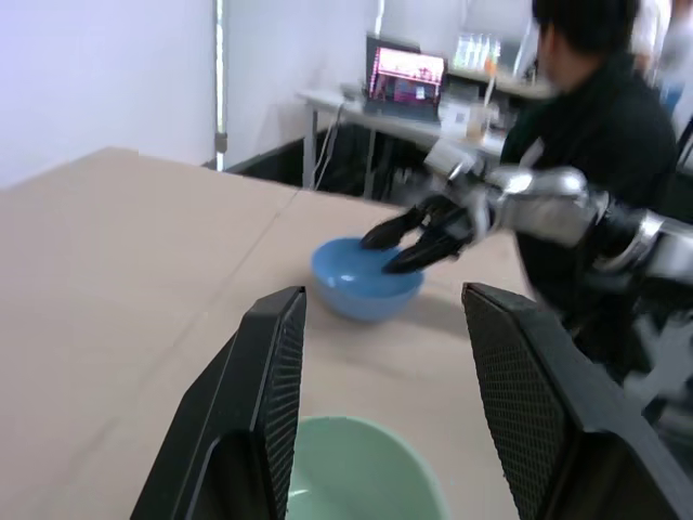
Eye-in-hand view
does the surface at column 374, row 462 sit further than 12 centimetres away from the lens
Return a boolean. Answer: True
Which one's nearer, the surface at column 246, row 257 or the surface at column 123, row 407? Answer: The surface at column 123, row 407.
Say which is nearer to the lens: the surface at column 669, row 257 or the surface at column 614, row 339. Answer: The surface at column 669, row 257.
distance camera the surface at column 371, row 234 Answer: Roughly 50 centimetres.
